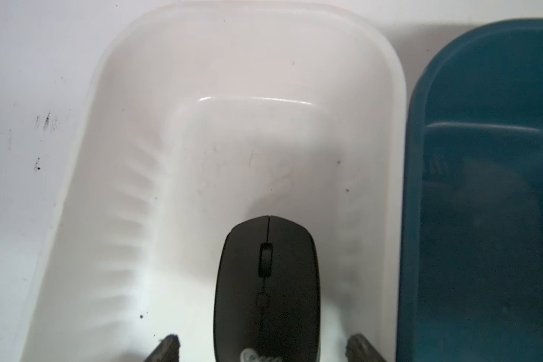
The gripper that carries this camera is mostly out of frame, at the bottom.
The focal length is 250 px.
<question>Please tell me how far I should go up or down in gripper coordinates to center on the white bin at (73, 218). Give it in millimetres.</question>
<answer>up 26 millimetres</answer>
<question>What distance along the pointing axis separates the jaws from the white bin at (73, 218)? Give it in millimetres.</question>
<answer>48 millimetres</answer>
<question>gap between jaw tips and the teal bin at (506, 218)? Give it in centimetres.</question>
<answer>16.8 centimetres</answer>
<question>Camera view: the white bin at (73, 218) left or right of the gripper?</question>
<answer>left</answer>
